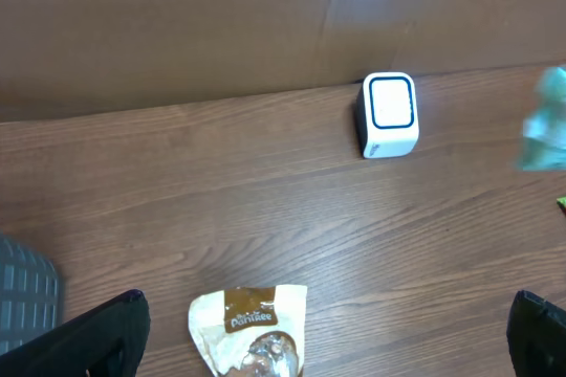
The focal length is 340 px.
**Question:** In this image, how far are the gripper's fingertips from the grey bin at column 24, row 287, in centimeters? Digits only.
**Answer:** 41.9

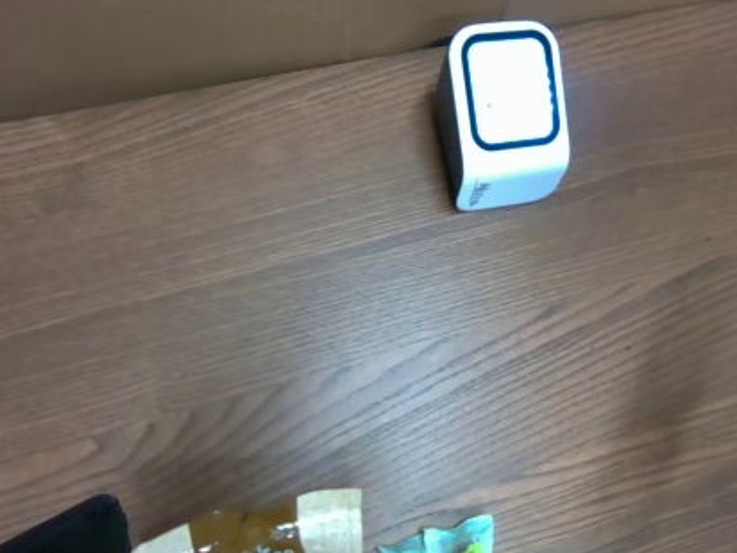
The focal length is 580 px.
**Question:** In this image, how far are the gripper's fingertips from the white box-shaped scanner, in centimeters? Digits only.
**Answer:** 39.9

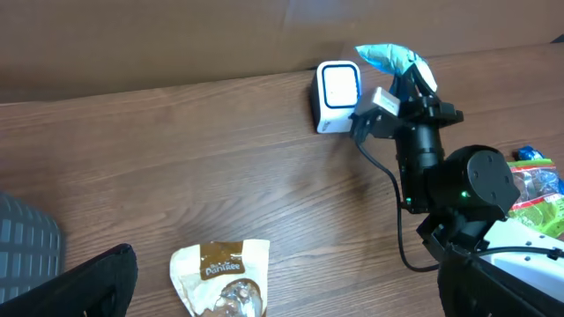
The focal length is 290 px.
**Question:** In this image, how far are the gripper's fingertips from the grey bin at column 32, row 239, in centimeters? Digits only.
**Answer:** 42.0

